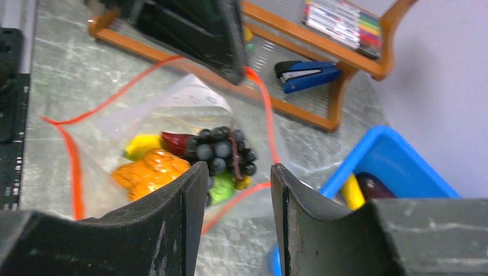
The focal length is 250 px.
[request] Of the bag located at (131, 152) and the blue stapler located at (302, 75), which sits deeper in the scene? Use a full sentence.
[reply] Of the bag located at (131, 152) and the blue stapler located at (302, 75), the one with the larger depth is the blue stapler.
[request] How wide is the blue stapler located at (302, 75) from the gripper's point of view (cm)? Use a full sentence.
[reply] The physical width of the blue stapler located at (302, 75) comes out to 5.4cm.
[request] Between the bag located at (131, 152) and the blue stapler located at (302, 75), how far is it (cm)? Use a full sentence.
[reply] Taking depth into account, the blue stapler located at (302, 75) and the bag located at (131, 152) are 36.8cm apart.
